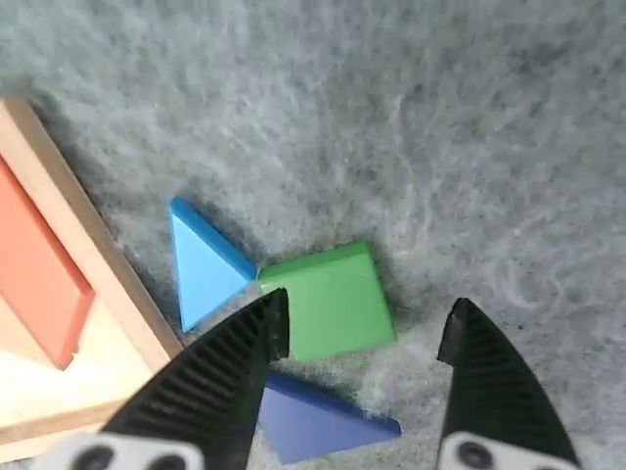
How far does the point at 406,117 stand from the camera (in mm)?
125

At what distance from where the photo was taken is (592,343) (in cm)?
15.8

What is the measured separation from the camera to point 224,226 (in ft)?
0.47

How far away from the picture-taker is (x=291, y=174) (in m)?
0.13

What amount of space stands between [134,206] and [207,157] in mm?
30

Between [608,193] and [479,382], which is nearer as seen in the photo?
[479,382]

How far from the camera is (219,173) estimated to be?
0.13m

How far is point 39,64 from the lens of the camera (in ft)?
0.40

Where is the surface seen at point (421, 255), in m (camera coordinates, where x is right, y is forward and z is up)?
(0.033, 0.144, -0.006)

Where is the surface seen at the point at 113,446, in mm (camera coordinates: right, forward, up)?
(-34, 73, -35)

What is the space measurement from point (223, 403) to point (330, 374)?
0.286 feet

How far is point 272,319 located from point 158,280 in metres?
0.06

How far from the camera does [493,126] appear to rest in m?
0.12

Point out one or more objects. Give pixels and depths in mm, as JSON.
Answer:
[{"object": "light blue triangle", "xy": [205, 258], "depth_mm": 139}, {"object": "green square", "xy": [329, 299], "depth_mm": 144}, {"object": "wooden tray", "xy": [87, 245], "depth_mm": 137}]

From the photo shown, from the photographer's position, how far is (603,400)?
6.73 inches

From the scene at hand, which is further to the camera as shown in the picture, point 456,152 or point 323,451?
point 323,451

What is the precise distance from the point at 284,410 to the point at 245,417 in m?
0.08

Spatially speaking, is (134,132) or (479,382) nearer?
(479,382)
